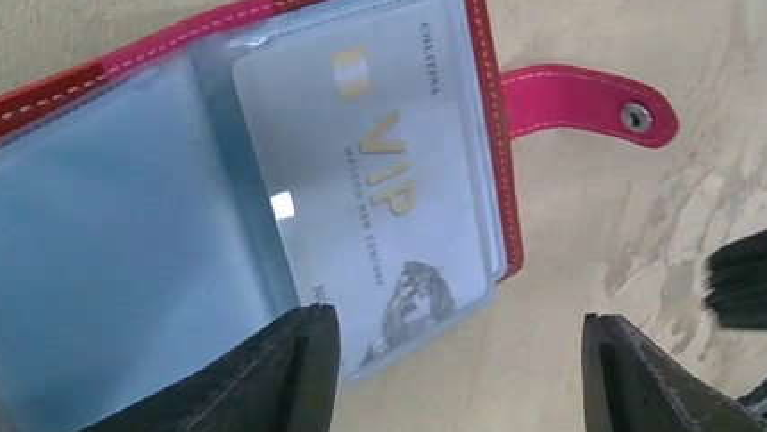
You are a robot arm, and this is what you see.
Where does the card holder at x=257, y=163 sit, left or right, with respect to the gripper? Tell me briefly.
Answer:
Left!
The card holder at x=257, y=163 — how far ahead of the fingertips along the approach axis (centimeters)? Tell me briefly.
Answer:
It's 3.6 cm.
